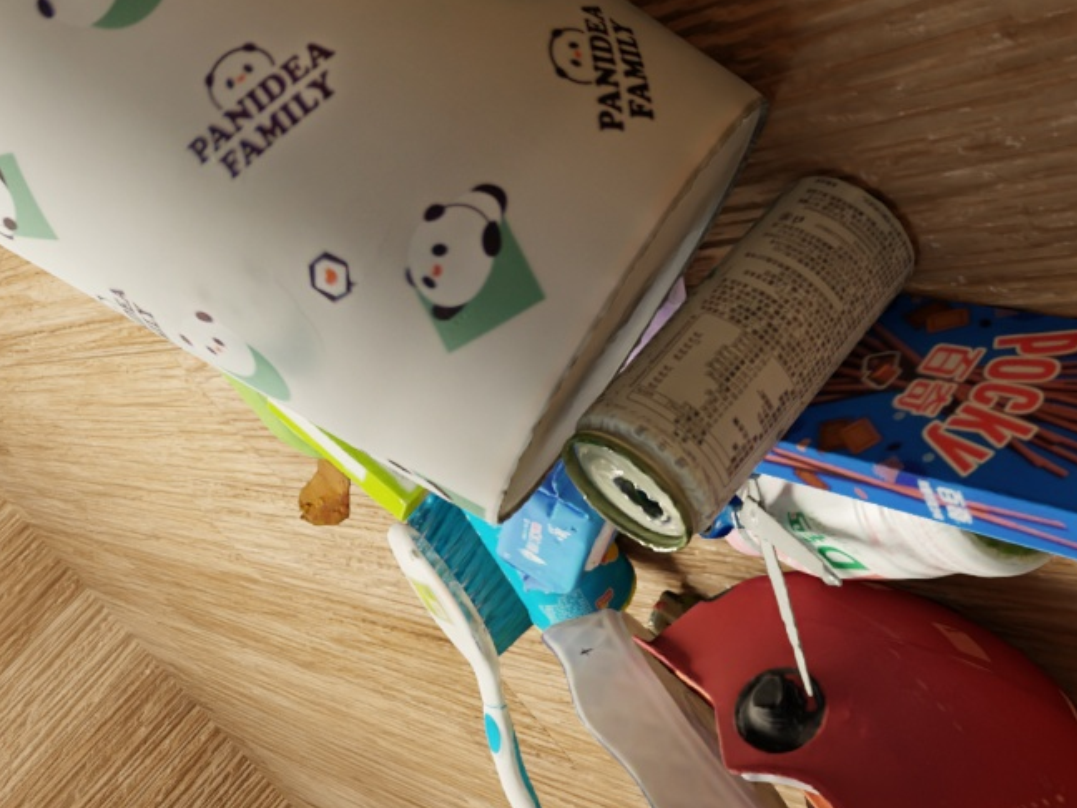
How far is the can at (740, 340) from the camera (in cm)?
55.3
